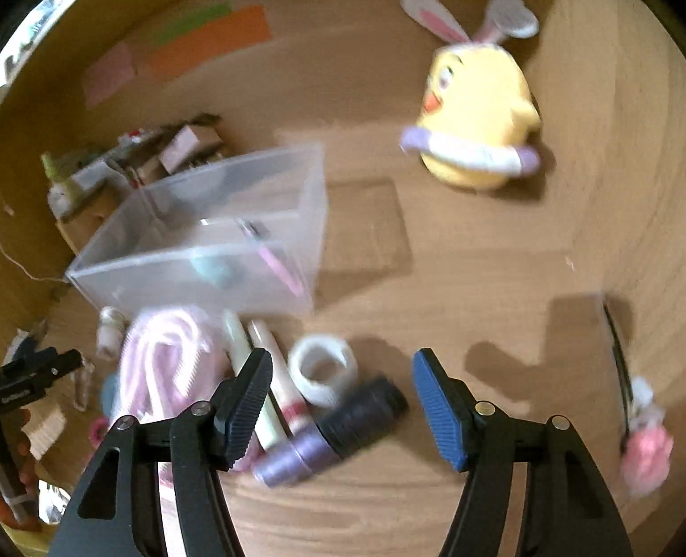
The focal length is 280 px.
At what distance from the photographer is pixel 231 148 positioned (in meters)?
0.388

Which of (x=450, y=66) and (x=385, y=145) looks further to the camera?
(x=385, y=145)

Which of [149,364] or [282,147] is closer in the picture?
[149,364]

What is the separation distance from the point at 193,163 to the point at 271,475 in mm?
388

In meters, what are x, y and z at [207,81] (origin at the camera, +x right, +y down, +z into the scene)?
(-0.203, -0.300, 0.302)

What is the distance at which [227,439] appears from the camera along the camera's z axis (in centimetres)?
6.3

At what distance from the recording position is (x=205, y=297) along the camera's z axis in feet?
0.640

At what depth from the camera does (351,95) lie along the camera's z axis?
332 millimetres

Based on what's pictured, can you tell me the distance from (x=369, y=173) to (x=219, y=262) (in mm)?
262

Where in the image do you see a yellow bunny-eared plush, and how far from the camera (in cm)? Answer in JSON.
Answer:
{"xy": [478, 118], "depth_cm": 20.9}

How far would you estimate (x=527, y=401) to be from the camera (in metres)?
0.130

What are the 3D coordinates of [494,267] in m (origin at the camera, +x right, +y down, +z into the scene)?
(0.129, -0.010, 0.210)

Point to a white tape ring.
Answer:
(322, 369)

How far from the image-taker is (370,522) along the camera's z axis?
0.100 metres

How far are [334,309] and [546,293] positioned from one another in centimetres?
17.6

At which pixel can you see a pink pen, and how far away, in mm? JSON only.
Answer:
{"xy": [277, 264], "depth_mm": 165}

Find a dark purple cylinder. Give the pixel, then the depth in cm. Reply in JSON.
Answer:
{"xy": [332, 436], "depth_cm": 11.7}

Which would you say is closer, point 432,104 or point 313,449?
point 313,449

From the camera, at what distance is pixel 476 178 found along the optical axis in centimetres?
25.1

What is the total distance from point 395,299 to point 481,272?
78mm

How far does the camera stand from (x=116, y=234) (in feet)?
0.807
